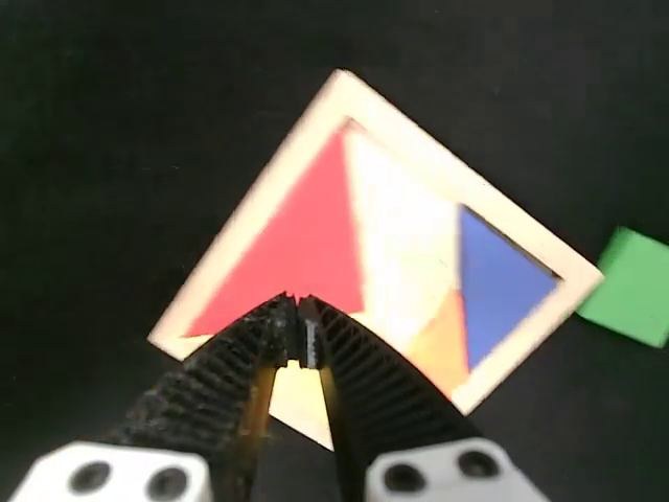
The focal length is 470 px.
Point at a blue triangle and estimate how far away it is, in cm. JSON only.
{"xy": [497, 283], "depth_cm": 18.1}
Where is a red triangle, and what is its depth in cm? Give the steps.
Location: (298, 252)
Endpoints: (262, 232), (362, 306)
Size in the image = √((362 − 262)² + (306 − 232)²) = 124 px
Physical size ≈ 4.8 cm
Depth = focal length × physical size / size in the image = 470 × 4.8 / 124 = 18.2 cm
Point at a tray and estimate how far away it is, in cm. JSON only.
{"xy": [258, 224], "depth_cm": 17.3}
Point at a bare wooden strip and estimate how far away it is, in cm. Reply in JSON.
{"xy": [502, 208], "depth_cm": 16.9}
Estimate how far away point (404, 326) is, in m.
0.189
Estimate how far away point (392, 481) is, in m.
0.074
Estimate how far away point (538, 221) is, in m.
0.179
